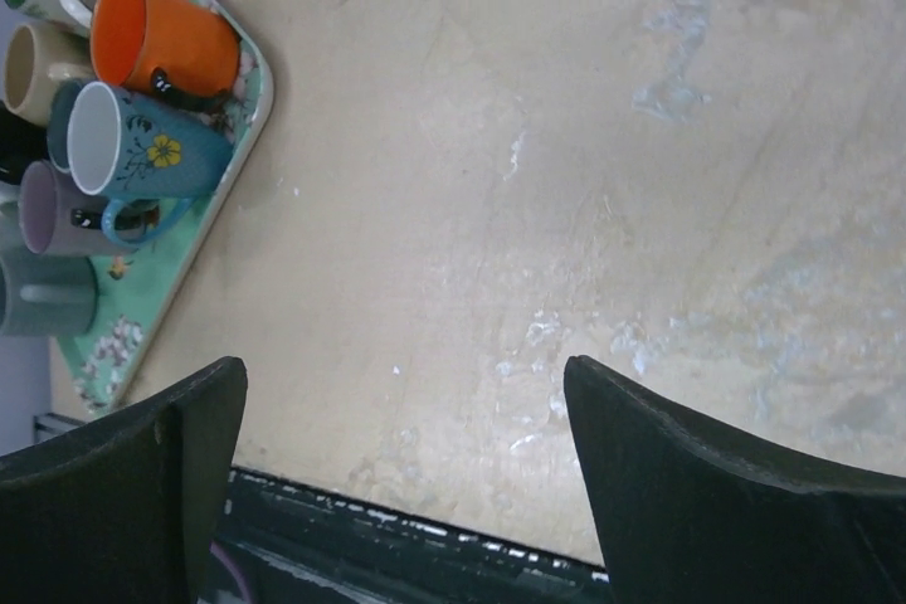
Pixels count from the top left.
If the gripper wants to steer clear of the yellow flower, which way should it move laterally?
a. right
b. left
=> a
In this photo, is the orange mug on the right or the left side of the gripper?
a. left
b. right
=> a
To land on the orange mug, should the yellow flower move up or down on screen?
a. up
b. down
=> a
